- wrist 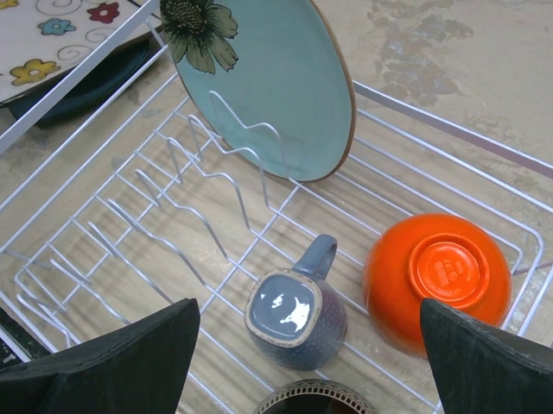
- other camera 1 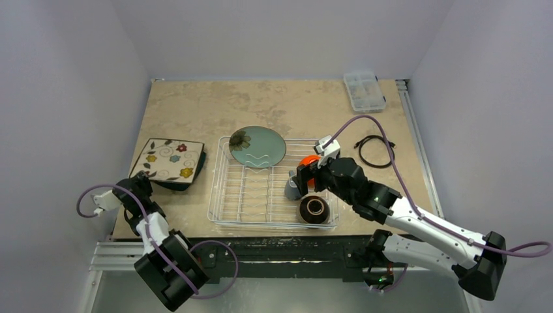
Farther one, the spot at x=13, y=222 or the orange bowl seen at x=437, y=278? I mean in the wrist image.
The spot at x=13, y=222
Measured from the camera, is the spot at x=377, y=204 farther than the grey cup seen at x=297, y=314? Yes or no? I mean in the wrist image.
Yes
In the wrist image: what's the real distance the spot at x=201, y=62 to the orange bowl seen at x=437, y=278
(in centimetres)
~27.2 cm
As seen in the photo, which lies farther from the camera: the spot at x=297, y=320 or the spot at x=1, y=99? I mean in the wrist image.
The spot at x=1, y=99
